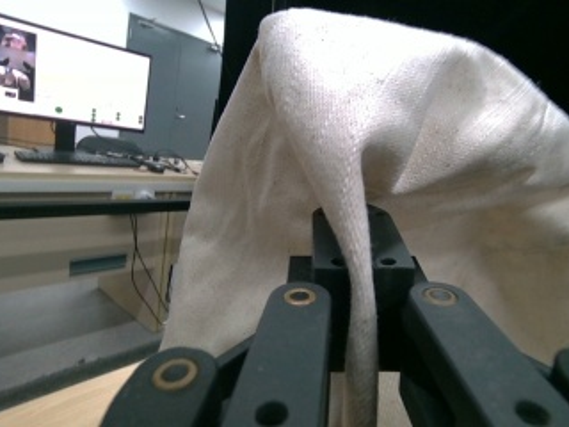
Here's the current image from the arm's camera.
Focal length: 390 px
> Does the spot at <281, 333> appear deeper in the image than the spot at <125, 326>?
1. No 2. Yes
1. No
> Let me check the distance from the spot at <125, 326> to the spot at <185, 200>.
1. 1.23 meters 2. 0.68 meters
2. 0.68 meters
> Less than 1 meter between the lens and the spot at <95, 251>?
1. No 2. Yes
1. No
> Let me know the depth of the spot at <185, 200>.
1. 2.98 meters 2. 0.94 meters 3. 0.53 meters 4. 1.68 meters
4. 1.68 meters
